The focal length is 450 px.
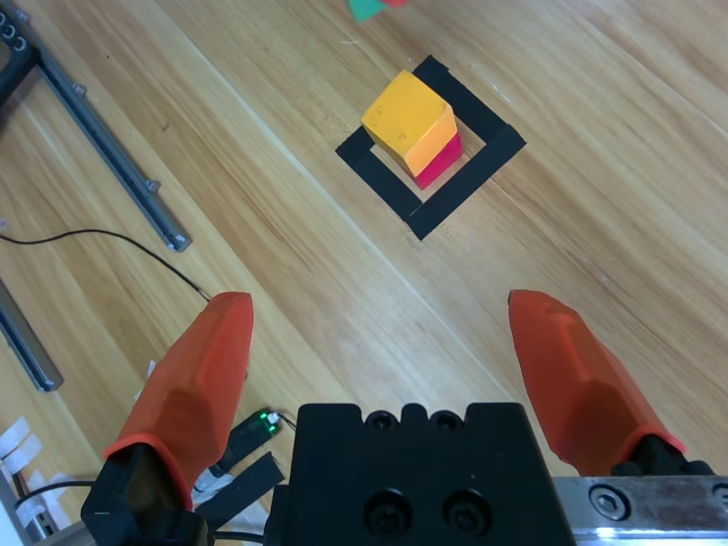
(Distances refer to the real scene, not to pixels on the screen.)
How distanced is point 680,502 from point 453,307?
253 millimetres

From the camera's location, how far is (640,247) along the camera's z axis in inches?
11.56

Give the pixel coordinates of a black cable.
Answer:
(102, 231)

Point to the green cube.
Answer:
(366,8)

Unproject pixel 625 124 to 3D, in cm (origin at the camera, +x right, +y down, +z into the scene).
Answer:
(17.8, -10.8, 30.1)

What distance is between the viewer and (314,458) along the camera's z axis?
0.246ft

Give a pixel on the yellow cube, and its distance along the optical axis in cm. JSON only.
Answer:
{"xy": [408, 116], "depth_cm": 26.0}

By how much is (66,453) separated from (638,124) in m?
0.545

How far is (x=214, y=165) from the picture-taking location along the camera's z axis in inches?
15.22

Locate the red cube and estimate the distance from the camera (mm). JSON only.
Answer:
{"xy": [441, 160], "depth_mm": 307}

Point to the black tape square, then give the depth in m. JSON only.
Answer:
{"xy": [501, 142], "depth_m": 0.322}

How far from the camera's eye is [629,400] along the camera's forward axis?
3.72 inches

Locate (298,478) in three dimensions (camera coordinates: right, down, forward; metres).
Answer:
(-0.011, 0.032, 0.072)

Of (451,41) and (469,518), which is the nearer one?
(469,518)

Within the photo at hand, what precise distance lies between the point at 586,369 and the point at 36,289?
19.56 inches

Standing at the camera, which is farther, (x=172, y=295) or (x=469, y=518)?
(x=172, y=295)

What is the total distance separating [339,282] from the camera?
349 millimetres

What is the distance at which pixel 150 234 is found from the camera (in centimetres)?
39.9

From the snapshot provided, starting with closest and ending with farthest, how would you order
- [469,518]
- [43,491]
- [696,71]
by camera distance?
1. [469,518]
2. [696,71]
3. [43,491]

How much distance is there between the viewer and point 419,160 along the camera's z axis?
0.280 m

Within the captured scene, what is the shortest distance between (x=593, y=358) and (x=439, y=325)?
222mm

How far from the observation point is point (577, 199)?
12.05 inches
